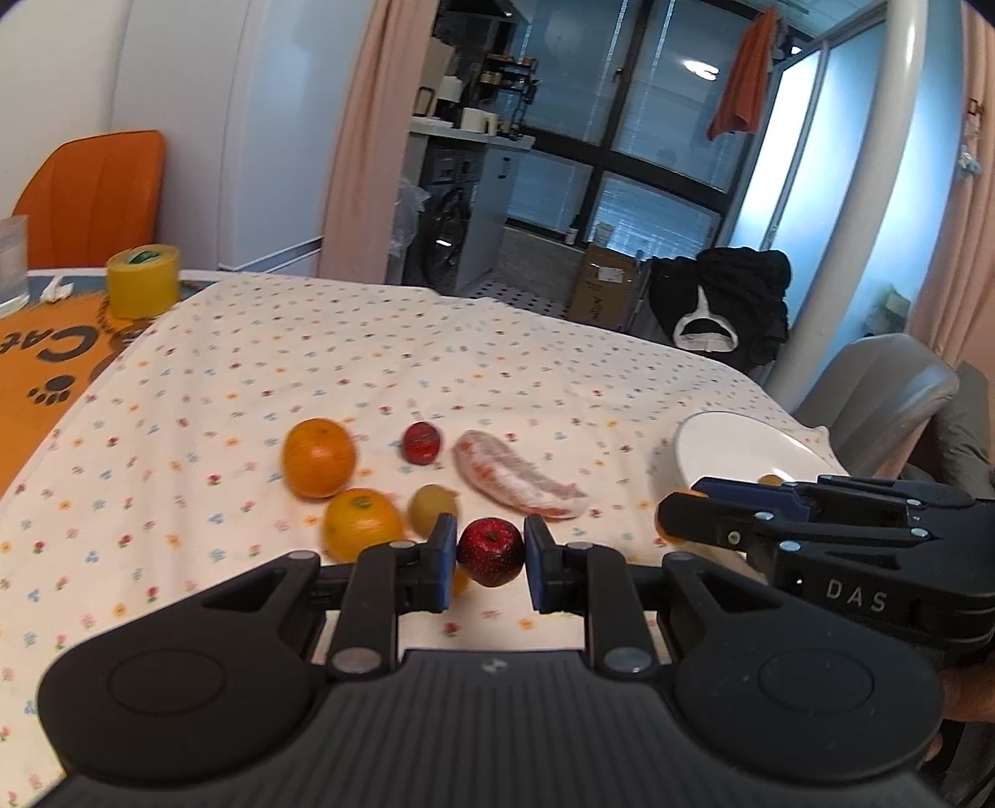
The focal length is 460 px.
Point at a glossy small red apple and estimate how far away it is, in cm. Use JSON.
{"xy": [420, 441], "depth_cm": 27.3}
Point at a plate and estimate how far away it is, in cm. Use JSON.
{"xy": [713, 444], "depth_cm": 33.5}
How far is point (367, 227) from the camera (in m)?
1.146
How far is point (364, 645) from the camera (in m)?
0.064
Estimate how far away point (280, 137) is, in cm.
75.6
